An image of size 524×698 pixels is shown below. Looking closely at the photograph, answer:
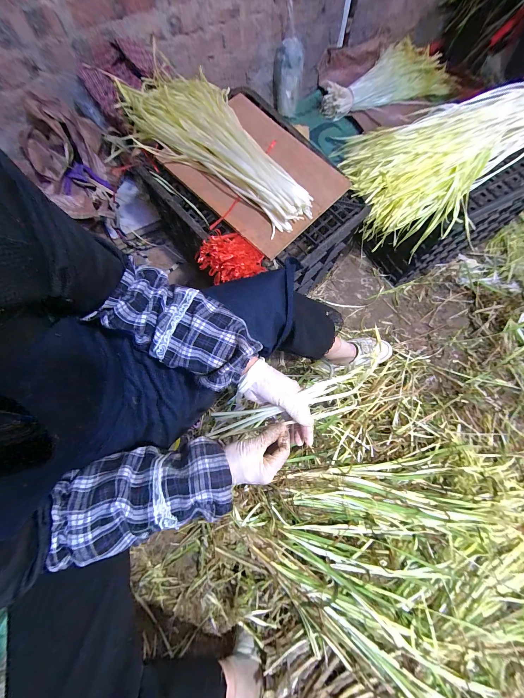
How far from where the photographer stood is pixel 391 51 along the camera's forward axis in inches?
43.42

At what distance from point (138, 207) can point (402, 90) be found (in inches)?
49.34

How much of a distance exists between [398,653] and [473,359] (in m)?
0.745

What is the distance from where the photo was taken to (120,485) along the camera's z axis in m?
0.319

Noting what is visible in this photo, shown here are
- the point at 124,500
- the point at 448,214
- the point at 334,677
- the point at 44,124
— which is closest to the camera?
the point at 124,500

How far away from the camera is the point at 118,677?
1.075 ft

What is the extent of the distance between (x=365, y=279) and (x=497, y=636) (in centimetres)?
91.8

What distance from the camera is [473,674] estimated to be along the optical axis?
488 millimetres

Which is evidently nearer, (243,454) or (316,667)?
(243,454)

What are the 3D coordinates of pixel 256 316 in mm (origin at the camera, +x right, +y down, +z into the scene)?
(-8, -54, 415)

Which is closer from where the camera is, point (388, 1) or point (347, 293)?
point (347, 293)

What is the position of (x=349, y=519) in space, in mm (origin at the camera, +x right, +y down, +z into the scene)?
(198, 384, 562)

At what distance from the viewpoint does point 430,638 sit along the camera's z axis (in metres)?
0.471

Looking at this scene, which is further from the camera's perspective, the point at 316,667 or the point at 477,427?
the point at 477,427

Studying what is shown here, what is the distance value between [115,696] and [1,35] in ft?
4.398

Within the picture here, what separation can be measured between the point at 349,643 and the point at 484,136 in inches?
45.12

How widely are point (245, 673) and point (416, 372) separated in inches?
32.03

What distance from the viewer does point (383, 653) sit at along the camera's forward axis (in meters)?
0.470

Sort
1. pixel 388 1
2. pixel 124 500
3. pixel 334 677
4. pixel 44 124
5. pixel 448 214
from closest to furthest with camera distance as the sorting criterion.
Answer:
1. pixel 124 500
2. pixel 334 677
3. pixel 448 214
4. pixel 44 124
5. pixel 388 1

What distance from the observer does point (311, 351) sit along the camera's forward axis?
56.3 cm

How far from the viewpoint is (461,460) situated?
0.658 metres

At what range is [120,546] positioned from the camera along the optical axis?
0.316 m

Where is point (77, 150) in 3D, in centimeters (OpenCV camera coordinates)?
(-54.4, -58.5, 73.9)
